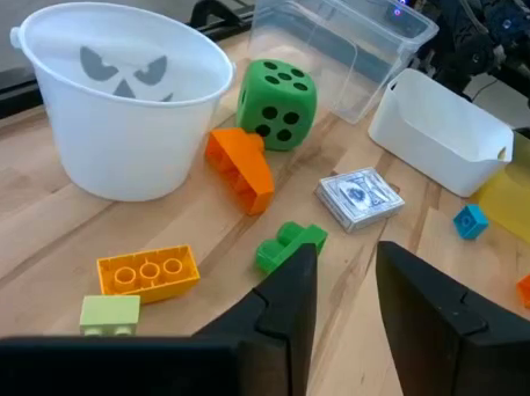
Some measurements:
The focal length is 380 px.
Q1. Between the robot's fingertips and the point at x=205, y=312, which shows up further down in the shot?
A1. the point at x=205, y=312

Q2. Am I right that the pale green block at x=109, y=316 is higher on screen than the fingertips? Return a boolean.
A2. false

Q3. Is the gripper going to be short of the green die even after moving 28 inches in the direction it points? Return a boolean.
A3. false

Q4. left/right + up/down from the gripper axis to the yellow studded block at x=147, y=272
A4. left 5.2 inches / down 3.7 inches

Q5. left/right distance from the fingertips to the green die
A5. left 2.0 inches

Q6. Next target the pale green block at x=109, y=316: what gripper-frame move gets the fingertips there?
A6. left 5.4 inches / down 3.8 inches / forward 3.6 inches

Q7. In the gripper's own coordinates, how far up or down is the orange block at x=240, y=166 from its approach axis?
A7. down 1.9 inches

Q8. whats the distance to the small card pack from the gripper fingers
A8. 12.4 inches

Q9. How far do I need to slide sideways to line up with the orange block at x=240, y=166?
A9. left 3.3 inches

